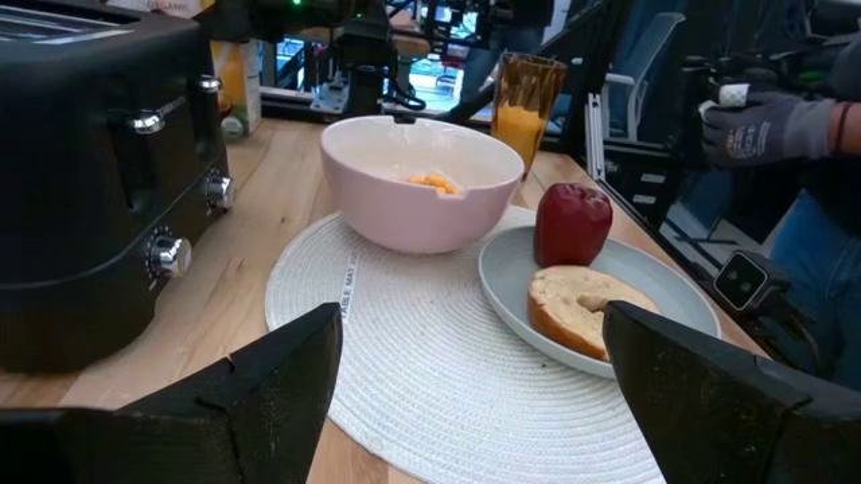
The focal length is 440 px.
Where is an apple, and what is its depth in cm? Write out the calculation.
Position in the image: (575, 209)
Edges: (573, 183), (573, 264)
Size in pixels = 264 - 183 = 81 px
Real size ≈ 7.1 cm
Distance from the camera = focal length * real size / size in pixels = 440 * 7.1 / 81 = 38.6 cm
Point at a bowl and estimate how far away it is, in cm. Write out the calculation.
Position in the image: (417, 221)
Edges: (326, 178), (512, 195)
Size in pixels = sqrt((512 - 326)^2 + (195 - 178)^2) = 187 px
Real size ≈ 15.4 cm
Distance from the camera = focal length * real size / size in pixels = 440 * 15.4 / 187 = 36.2 cm
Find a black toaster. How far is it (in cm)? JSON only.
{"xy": [117, 192], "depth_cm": 23.9}
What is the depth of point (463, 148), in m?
0.461
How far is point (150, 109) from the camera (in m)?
0.268
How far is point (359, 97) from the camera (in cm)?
69.3
